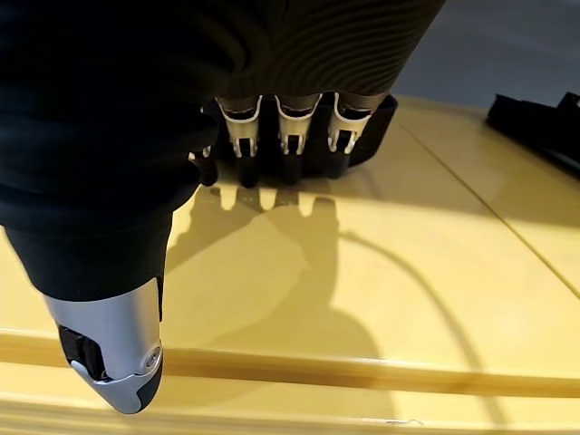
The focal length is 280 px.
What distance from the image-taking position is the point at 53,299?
60 millimetres

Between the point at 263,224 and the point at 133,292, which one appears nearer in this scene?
the point at 133,292

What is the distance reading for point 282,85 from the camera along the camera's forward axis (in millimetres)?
90

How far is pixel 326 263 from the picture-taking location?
0.143 m

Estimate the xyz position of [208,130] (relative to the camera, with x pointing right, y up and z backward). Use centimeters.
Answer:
(-1.4, 2.0, -5.8)

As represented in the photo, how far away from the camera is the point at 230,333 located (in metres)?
0.107

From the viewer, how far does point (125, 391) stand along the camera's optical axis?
0.246 ft

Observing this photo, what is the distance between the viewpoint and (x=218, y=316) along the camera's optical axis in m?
0.112

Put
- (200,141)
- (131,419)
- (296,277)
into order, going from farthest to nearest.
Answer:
(296,277)
(131,419)
(200,141)

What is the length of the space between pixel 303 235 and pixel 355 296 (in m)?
0.044

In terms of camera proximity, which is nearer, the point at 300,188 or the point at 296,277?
the point at 296,277

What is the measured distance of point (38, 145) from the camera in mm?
42

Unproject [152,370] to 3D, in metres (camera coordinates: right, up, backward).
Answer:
(-0.033, -0.037, -0.077)

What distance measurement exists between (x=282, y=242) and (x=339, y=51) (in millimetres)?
91

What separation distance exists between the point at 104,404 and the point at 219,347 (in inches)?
1.48

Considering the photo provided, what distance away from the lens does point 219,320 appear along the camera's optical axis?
111 millimetres

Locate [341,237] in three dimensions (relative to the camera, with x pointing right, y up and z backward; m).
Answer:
(0.036, -0.004, -0.159)

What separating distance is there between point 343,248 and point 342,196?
5.1 centimetres

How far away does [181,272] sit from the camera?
0.414 feet

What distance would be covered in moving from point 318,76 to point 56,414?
0.128 meters

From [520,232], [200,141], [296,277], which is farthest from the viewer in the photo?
[520,232]

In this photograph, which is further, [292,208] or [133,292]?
[292,208]

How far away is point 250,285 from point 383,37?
9.9 cm
